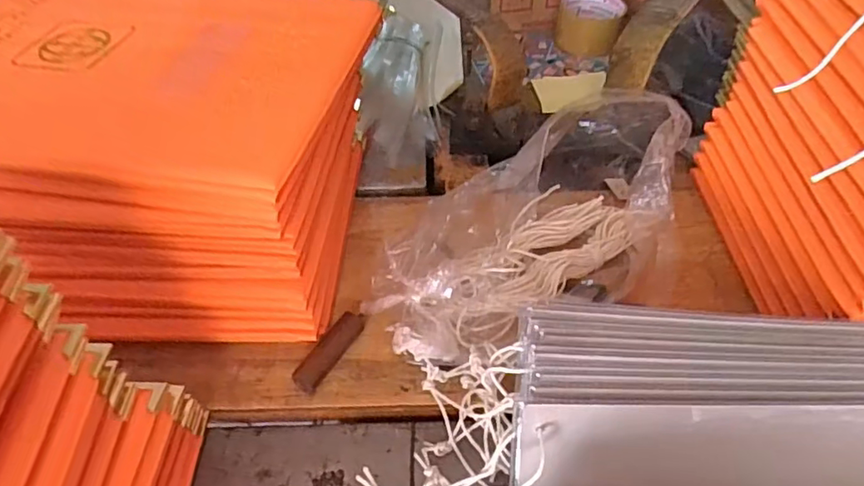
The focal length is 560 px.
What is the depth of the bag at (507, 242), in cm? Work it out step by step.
Opposite edges: (395, 336), (691, 128)
Actual size: about 28.7 cm
Apparent size = sqrt((691 - 395)^2 + (336 - 128)^2) = 362 px
Distance = focal length * actual size / apparent size = 560 * 28.7 / 362 = 44.4 cm
